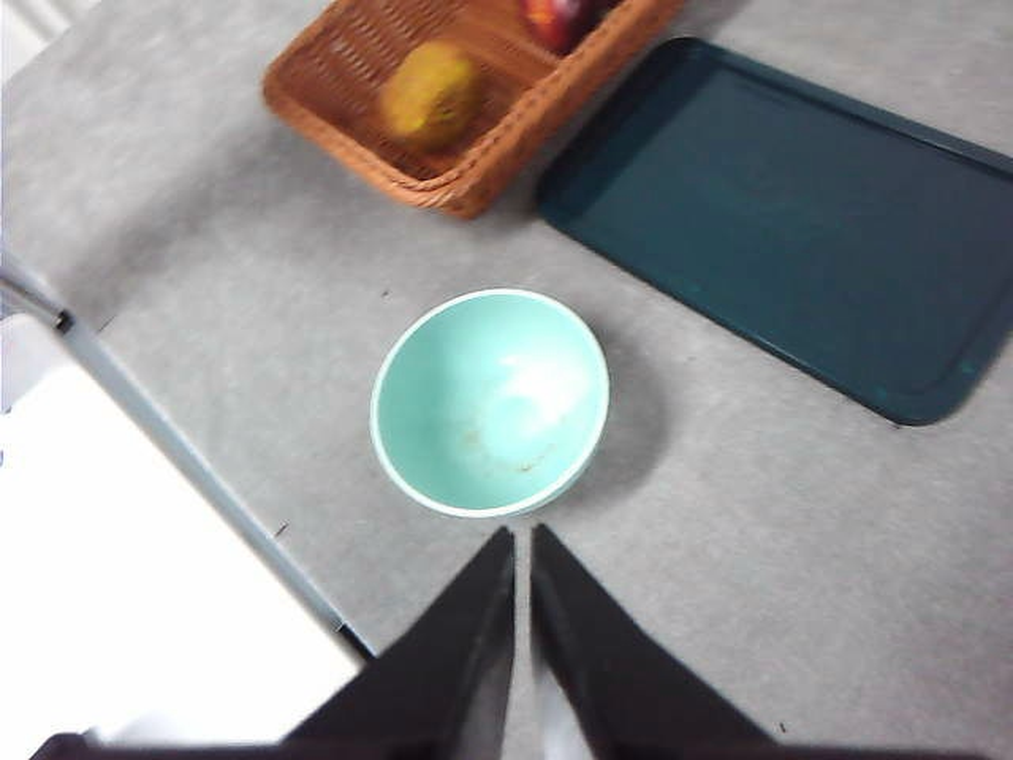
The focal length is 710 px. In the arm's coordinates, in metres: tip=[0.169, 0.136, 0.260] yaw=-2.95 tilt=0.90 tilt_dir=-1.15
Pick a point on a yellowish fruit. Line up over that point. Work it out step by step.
Yellowish fruit: pixel (429, 92)
Where the gripper would land: (661, 686)
Offset right in the image ≈ -0.105 m
Offset up in the image ≈ 0.330 m
Image right, in the arm's axes = (cos(yaw), sin(yaw)) = (cos(-2.95), sin(-2.95)) = (-0.982, -0.190)
Image up, in the arm's axes = (-sin(yaw), cos(yaw)) = (0.190, -0.982)
Move = offset right × image right + offset up × image up = -0.105 × (-0.982, -0.190) + 0.330 × (0.190, -0.982) = (0.166, -0.304) m
Target = tip + move = (0.169, 0.136) + (0.166, -0.304) = (0.335, -0.168) m
Distance to move = √(0.166² + (-0.304)²) = 0.346 m
Already lined up (within 0.02 m)? 0.346 ≥ 0.02, so no
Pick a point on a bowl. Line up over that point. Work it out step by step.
Bowl: pixel (491, 401)
Where the gripper would land: (661, 686)
Offset right in the image ≈ -0.081 m
Offset up in the image ≈ 0.148 m
Image right, in the arm's axes = (cos(yaw), sin(yaw)) = (cos(-2.95), sin(-2.95)) = (-0.982, -0.190)
Image up, in the arm's axes = (-sin(yaw), cos(yaw)) = (0.190, -0.982)
Move = offset right × image right + offset up × image up = -0.081 × (-0.982, -0.190) + 0.148 × (0.190, -0.982) = (0.108, -0.130) m
Target = tip + move = (0.169, 0.136) + (0.108, -0.130) = (0.277, 0.006) m
Distance to move = √(0.108² + (-0.130)²) = 0.169 m
Already lined up (within 0.02 m)? 0.169 ≥ 0.02, so no
